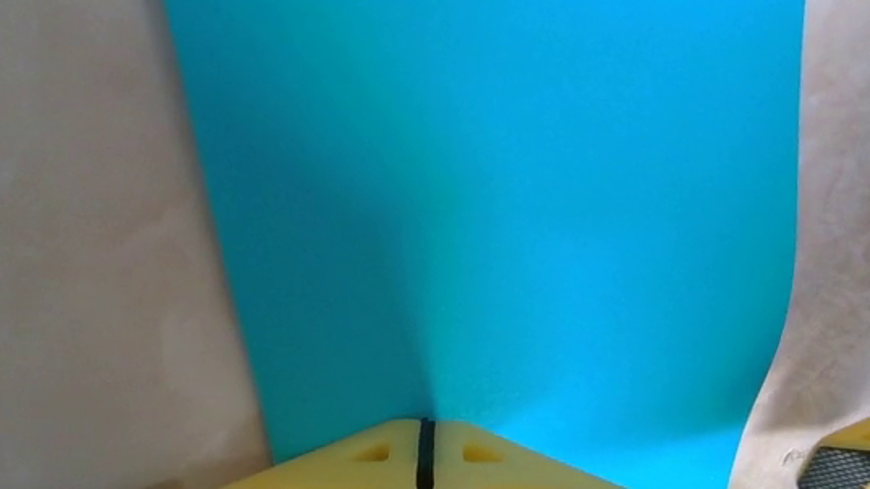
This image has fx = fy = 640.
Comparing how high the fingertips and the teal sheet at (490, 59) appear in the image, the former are lower.
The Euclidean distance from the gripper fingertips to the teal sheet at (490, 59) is 0.06m.
